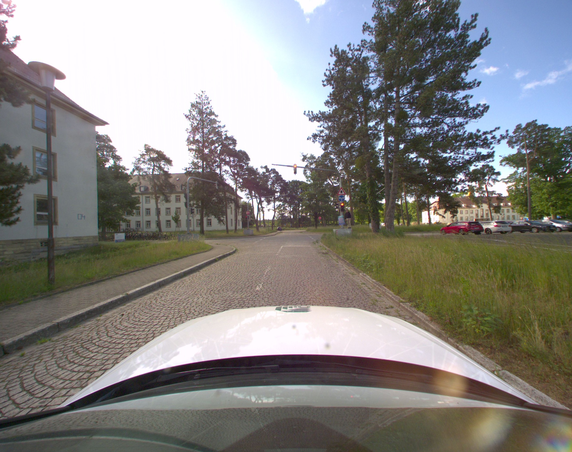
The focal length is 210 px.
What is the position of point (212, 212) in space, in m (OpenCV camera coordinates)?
(-11.37, -1.81, 31.56)

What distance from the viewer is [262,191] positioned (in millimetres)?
42262

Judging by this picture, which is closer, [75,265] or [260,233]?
[75,265]

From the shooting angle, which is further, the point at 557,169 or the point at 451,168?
the point at 557,169

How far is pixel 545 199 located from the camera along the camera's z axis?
198ft

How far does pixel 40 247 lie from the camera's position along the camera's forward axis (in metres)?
15.8

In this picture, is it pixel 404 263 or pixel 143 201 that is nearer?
pixel 404 263

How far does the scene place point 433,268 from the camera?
4216mm

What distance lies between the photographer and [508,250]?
13.8ft

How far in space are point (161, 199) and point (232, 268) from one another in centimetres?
5258

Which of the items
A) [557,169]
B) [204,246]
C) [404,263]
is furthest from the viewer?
[557,169]

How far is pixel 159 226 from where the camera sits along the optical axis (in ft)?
162

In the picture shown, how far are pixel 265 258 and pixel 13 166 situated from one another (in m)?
9.74

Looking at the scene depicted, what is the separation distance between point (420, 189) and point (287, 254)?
62.2 ft

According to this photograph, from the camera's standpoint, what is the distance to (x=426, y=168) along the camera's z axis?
13377 millimetres

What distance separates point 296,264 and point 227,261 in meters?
3.51

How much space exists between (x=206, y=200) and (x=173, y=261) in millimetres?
24788

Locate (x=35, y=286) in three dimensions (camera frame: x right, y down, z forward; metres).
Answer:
(-6.05, 1.45, 5.10)

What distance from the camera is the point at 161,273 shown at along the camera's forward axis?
728 cm

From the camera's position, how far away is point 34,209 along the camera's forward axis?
15.6 m

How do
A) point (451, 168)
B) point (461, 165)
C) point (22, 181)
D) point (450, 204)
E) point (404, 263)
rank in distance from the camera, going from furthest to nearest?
1. point (450, 204)
2. point (451, 168)
3. point (461, 165)
4. point (22, 181)
5. point (404, 263)

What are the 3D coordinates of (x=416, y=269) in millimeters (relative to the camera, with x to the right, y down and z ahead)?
(3009, 1042, 5076)

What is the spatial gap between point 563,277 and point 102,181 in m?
45.5
